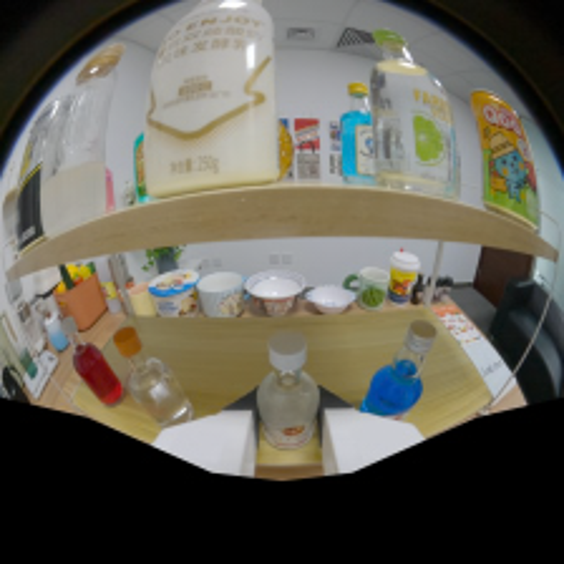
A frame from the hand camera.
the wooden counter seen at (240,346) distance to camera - 9.5 inches
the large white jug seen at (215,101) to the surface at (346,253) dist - 80.3 inches
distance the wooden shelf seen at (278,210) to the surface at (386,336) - 9.8 inches
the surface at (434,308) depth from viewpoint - 21.6 inches
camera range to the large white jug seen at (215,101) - 1.7 inches
